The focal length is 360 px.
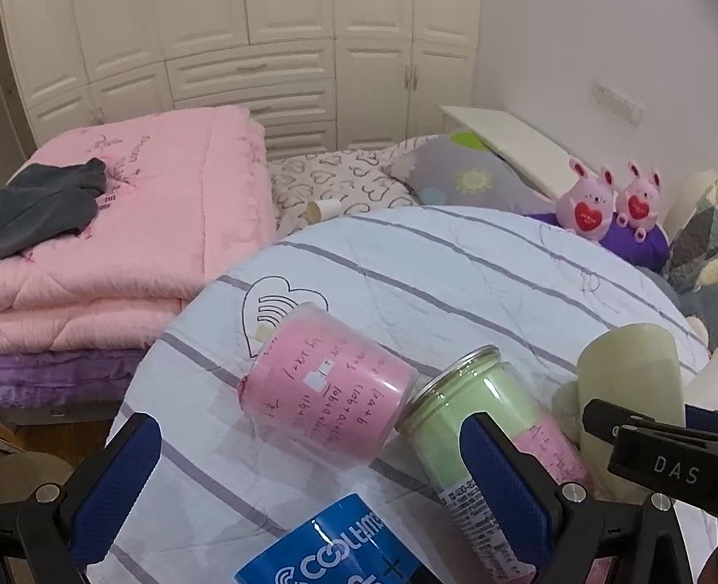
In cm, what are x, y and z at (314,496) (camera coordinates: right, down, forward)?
(-2.0, 10.4, 16.3)

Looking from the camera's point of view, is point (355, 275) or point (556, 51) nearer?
point (355, 275)

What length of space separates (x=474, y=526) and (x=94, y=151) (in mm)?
1183

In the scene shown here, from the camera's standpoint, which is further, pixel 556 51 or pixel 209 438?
pixel 556 51

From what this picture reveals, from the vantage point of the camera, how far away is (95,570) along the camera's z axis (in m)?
0.111

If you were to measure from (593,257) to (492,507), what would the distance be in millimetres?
332

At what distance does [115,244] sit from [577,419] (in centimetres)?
70.3

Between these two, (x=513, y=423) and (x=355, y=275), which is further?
(x=355, y=275)

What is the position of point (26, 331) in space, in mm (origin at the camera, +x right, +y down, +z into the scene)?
(-658, 70, 492)

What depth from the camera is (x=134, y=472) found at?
0.251 ft

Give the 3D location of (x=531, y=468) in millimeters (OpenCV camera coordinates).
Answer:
(47, 44, 79)

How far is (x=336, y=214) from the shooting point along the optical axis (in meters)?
1.064

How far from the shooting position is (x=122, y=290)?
531mm

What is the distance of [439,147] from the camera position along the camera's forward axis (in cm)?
116.1

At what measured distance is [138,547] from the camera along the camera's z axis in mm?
126

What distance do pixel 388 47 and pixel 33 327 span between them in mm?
1806

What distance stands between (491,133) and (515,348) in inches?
49.69

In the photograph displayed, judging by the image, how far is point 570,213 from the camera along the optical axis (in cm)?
57.4

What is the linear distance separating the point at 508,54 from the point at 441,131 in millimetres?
632

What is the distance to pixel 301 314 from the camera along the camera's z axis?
0.560 feet

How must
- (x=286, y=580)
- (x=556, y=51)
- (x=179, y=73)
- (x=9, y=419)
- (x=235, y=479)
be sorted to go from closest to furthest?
(x=286, y=580) → (x=235, y=479) → (x=9, y=419) → (x=556, y=51) → (x=179, y=73)

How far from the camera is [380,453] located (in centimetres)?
18.4

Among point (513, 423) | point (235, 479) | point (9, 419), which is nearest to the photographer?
point (513, 423)
